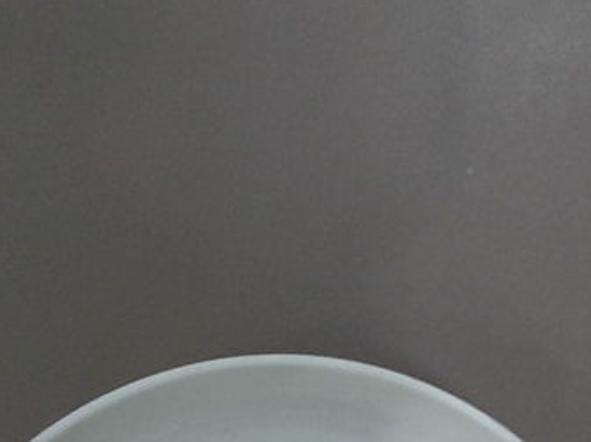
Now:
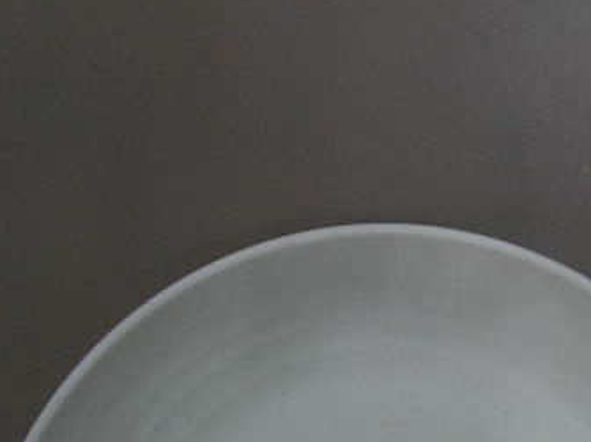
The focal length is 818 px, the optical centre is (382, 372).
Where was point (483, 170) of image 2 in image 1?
[374, 165]
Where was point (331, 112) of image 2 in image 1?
[229, 95]
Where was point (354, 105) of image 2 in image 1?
[252, 90]
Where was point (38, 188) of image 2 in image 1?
out of view
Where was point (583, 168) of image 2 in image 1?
[469, 170]
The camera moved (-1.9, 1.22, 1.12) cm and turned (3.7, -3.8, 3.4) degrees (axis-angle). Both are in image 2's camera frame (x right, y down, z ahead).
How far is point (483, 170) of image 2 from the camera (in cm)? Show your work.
In image 1: (374, 165)
Lens distortion: small
With the camera's turn undone = (374, 165) rotated by (-3.7, 3.8, -3.4) degrees = (417, 219)
Shift in x = 417 − 483 = -66 px
Pixels from centre = 417 − 382 = 35 px
Depth = (focal length × move right − pixels from centre × move ahead) / shift = (818 × (-1.9) − 35 × 1.12) / (-66) = (-1554.2 − 39.2) / (-66) = -1593.4 / (-66) = 24.1 cm
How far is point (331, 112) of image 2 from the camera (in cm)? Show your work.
In image 1: (229, 95)
Lens distortion: small
With the camera's turn undone = (229, 95) rotated by (-3.7, 3.8, -3.4) degrees = (273, 163)
Shift in x = 273 − 331 = -58 px
Pixels from centre = 273 − 382 = -109 px
Depth = (focal length × move right − pixels from centre × move ahead) / shift = (818 × (-1.9) − (-109) × 1.12) / (-58) = (-1554.2 − (-122.08)) / (-58) = -1432.12 / (-58) = 24.7 cm
